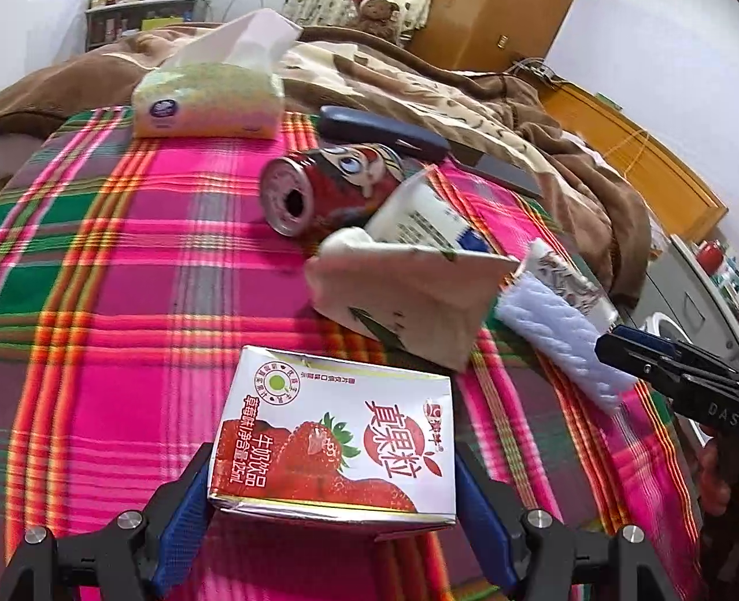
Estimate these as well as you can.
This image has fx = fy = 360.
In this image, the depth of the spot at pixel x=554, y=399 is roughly 19 cm.
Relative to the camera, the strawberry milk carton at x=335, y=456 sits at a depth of 9 cm.
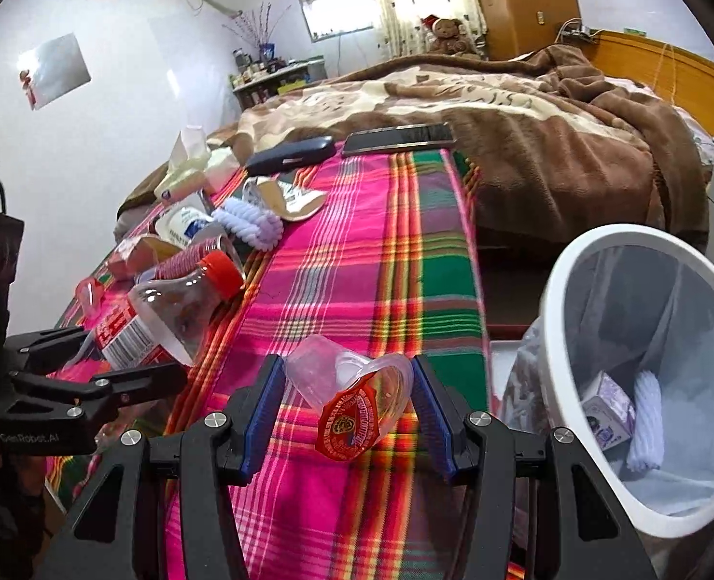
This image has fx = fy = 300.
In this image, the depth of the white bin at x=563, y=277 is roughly 16 cm.
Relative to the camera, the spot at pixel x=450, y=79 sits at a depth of 91 cm.
